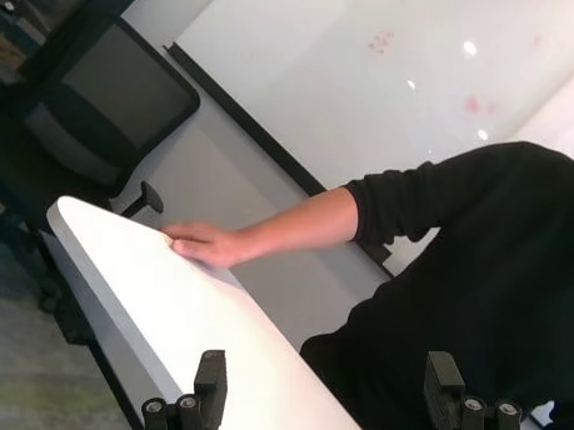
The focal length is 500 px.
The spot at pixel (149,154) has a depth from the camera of 203 centimetres.
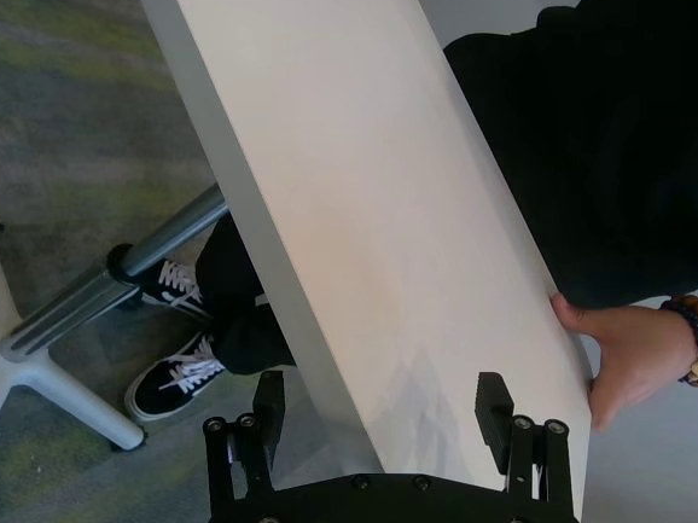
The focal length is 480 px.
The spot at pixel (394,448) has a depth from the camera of 16 centimetres.
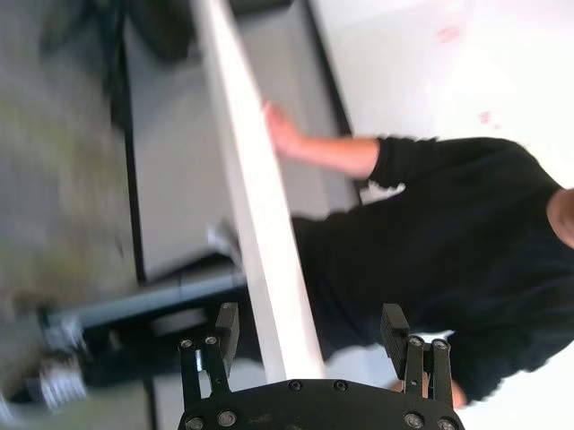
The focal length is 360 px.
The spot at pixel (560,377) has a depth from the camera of 111 centimetres.
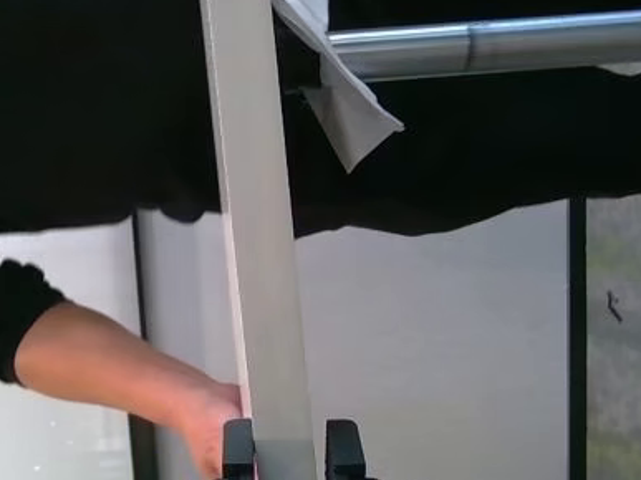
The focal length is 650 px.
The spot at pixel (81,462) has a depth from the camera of 132 centimetres.
